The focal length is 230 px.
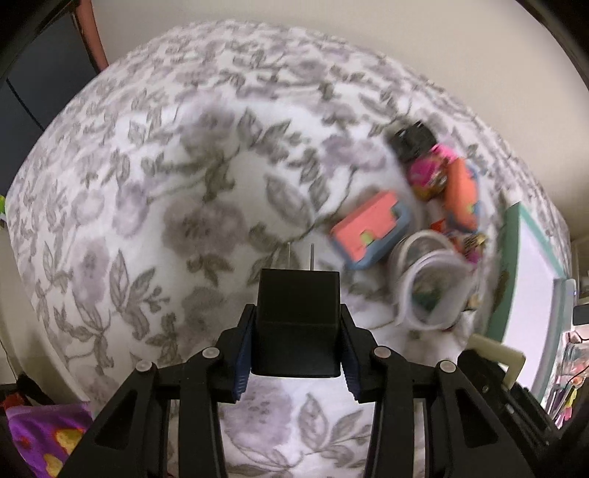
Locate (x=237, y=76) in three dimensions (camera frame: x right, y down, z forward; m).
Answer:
(-0.077, -0.243, 0.234)

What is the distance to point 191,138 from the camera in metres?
0.198

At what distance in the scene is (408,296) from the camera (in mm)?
125

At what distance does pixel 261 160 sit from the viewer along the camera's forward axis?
196 millimetres

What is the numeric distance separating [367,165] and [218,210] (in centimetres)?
14.7

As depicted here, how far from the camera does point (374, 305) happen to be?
6.73 inches

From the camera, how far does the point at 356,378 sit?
0.226 feet

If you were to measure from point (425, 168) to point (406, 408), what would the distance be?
199 mm

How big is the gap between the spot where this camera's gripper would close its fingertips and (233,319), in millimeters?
55

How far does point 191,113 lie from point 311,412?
32.1 centimetres

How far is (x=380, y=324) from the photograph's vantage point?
0.549 feet

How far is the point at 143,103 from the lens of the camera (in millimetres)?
213

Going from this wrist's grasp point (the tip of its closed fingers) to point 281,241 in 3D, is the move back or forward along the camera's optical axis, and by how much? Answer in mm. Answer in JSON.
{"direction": "forward", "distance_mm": 48}

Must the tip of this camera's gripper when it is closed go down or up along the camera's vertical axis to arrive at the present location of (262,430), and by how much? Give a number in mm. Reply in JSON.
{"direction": "down", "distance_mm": 105}

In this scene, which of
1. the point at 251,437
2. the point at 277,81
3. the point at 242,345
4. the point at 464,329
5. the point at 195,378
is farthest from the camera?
the point at 277,81

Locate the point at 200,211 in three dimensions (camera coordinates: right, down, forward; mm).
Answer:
(-79, -35, 179)

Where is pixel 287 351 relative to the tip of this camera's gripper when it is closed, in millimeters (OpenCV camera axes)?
(-3, 9, -37)

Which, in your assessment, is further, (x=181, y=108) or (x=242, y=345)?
(x=181, y=108)

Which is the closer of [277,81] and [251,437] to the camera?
[251,437]

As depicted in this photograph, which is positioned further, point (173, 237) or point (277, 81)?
point (277, 81)

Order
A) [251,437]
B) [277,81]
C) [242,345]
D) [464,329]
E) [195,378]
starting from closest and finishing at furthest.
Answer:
[195,378] → [242,345] → [251,437] → [464,329] → [277,81]

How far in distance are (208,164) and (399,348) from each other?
237 mm

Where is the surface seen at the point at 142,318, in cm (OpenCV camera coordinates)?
(-12.5, 5.5, 15.2)

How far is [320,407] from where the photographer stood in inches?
5.76

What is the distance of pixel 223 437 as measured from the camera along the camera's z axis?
0.431ft

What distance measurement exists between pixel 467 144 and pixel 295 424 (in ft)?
1.341

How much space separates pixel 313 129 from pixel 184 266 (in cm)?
18.2
